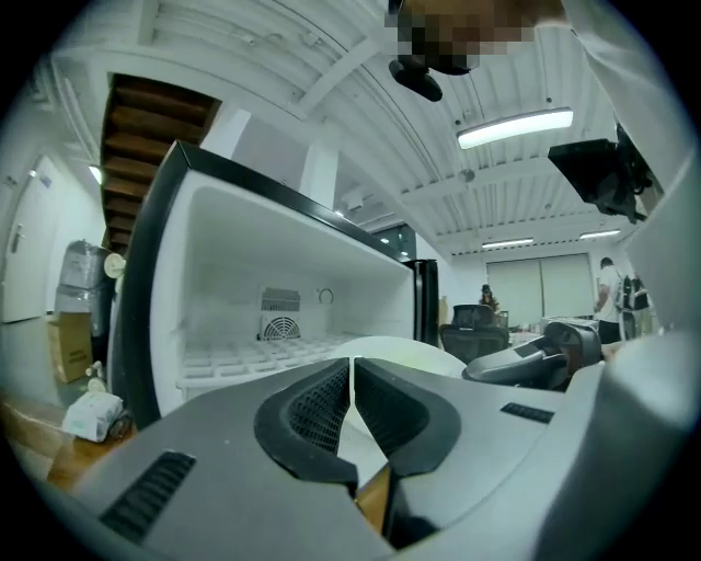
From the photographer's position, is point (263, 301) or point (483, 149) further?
point (483, 149)

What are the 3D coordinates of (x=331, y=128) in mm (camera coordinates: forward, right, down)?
(1650, -251, -1911)

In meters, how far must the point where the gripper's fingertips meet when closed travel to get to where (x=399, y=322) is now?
0.281

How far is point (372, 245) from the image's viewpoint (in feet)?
0.837

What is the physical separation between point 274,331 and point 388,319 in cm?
26.5

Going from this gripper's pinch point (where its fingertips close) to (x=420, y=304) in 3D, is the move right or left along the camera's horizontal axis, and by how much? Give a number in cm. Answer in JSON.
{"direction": "right", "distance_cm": 14.9}

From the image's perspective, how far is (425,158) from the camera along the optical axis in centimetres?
214.2

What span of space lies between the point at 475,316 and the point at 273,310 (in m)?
1.497

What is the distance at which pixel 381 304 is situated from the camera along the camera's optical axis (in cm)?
40.2

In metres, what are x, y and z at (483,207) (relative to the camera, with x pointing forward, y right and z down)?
(3.093, 3.117, -1.697)

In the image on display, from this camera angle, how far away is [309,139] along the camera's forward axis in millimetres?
1612

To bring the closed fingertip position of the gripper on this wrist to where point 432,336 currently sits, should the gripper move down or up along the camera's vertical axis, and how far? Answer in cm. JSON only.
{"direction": "down", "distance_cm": 7.9}

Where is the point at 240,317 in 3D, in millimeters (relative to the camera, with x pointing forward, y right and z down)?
(292, -223, 76)

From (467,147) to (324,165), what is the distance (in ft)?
5.905

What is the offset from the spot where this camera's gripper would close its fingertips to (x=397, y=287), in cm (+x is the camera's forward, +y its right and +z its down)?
(27.1, 10.0, -3.4)

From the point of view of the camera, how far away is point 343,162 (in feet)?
6.775

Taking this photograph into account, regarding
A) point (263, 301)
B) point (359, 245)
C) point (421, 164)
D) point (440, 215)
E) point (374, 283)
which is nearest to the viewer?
point (359, 245)

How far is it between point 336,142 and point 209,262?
223.3cm

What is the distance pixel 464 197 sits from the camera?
2897 millimetres

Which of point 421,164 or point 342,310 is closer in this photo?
point 342,310

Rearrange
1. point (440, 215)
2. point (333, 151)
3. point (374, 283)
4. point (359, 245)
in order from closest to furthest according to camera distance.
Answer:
point (359, 245), point (374, 283), point (333, 151), point (440, 215)

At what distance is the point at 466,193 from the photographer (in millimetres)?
2758

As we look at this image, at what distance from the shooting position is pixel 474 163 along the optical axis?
2023mm

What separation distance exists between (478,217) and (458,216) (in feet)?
1.878

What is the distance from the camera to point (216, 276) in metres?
0.262

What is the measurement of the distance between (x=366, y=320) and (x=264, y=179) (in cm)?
37.5

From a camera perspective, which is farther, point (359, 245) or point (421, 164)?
point (421, 164)
